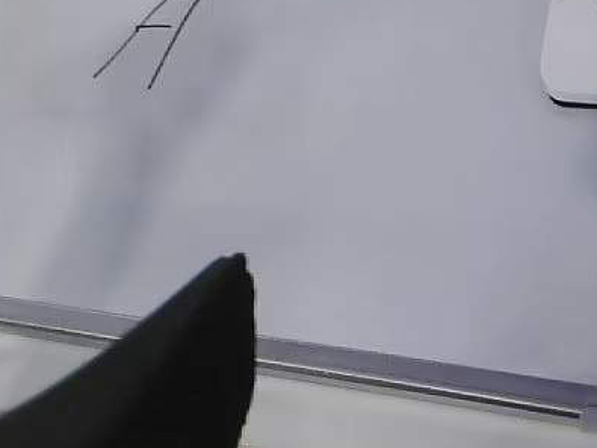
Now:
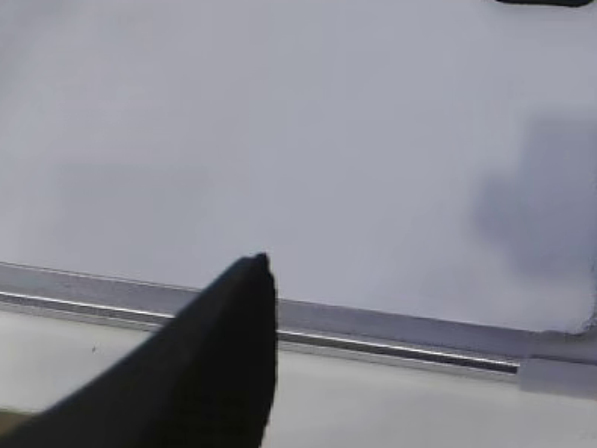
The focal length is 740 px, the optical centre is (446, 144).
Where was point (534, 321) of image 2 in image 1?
[592, 377]
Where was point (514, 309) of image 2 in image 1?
[576, 367]
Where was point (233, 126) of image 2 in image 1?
[345, 210]
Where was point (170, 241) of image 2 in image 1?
[299, 305]
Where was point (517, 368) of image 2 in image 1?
[579, 415]
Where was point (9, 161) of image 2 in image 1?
[170, 238]
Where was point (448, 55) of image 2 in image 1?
[517, 151]
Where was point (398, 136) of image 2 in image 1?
[478, 221]
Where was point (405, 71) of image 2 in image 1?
[483, 165]
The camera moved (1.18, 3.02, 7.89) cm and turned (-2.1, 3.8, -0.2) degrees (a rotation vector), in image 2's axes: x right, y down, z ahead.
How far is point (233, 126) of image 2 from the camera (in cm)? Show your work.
In image 1: (345, 210)
Lens distortion: small
Corrected for the turn = (345, 210) rotated by (2.1, -3.8, 0.2) degrees = (295, 183)
Shift in x = 295 - 233 = 62 px
Pixels from centre = 295 - 446 = -151 px
Depth = (focal length * move right - pixels from centre * move ahead) / shift = (740 * 1.18 - (-151) * 7.89) / 62 = (873.2 - (-1191.39)) / 62 = 2064.59 / 62 = 33.3 cm
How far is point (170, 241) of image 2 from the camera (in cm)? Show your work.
In image 1: (299, 305)
Lens distortion: small
Corrected for the turn = (299, 305) rotated by (2.1, -3.8, 0.2) degrees = (248, 278)
Shift in x = 248 - 170 = 78 px
Pixels from centre = 248 - 446 = -198 px
Depth = (focal length * move right - pixels from centre * move ahead) / shift = (740 * 1.18 - (-198) * 7.89) / 78 = (873.2 - (-1562.22)) / 78 = 2435.42 / 78 = 31.2 cm
